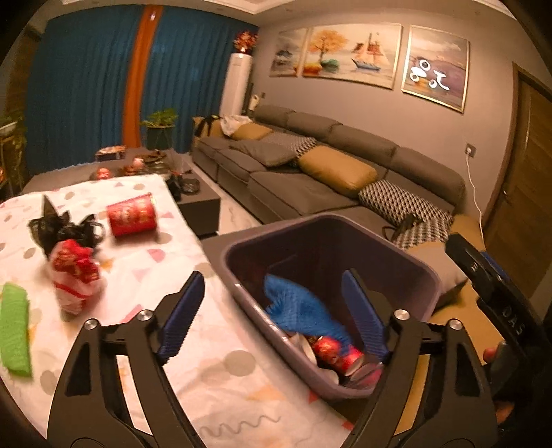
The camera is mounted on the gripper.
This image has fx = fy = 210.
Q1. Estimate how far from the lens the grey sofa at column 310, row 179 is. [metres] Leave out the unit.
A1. 1.67

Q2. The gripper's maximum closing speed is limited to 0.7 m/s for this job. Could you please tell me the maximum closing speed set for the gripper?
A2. The gripper's maximum closing speed is set to 0.7 m/s.

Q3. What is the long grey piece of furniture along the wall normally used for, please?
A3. Sitting and relaxing

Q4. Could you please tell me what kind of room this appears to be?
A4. It appears to be a living room with a long sofa, curtains and framed pictures on the wall.

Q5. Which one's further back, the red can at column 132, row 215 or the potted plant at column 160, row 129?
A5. potted plant

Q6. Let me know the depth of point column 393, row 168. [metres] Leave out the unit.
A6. 1.45

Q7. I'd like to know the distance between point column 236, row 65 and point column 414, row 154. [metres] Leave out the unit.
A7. 2.73

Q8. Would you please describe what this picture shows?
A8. A gripper's dark fingers reach into the view in front of a pale table with several small items and a dark, rounded bin, with seating and wall art in the background.

